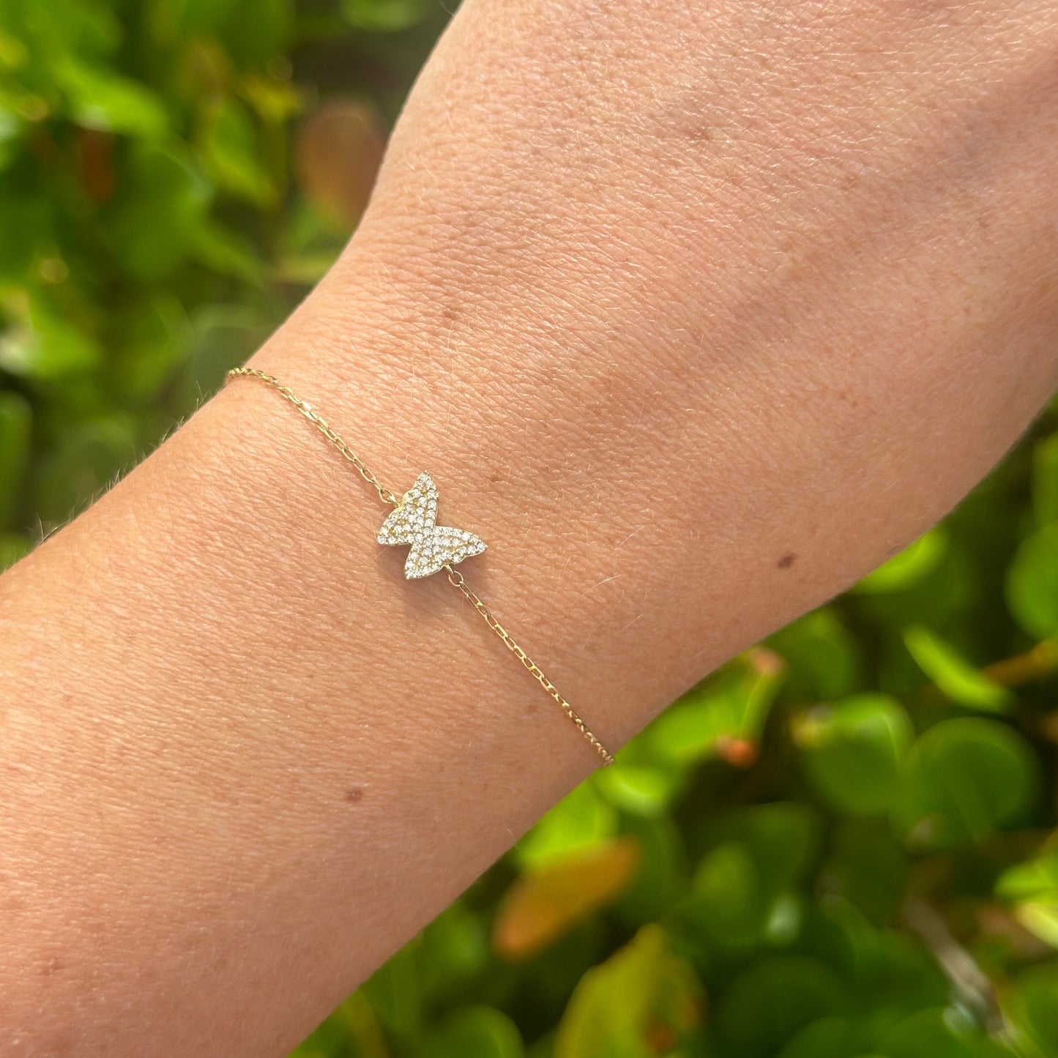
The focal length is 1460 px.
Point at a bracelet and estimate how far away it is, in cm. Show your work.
Position in the image: (425, 539)
Edges: (250, 367), (611, 761)
Apparent size = √((611 − 250)² + (761 − 367)²) = 534 px
Actual size ≈ 5.5 cm
Depth = focal length × actual size ÷ apparent size = 1460 × 5.5 ÷ 534 = 15.0 cm
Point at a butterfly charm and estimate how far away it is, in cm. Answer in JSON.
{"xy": [427, 532], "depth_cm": 14.9}
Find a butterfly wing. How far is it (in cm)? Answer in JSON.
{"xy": [440, 550], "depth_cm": 15.0}
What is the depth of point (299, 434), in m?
0.152
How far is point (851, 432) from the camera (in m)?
0.157
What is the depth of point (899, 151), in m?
0.151
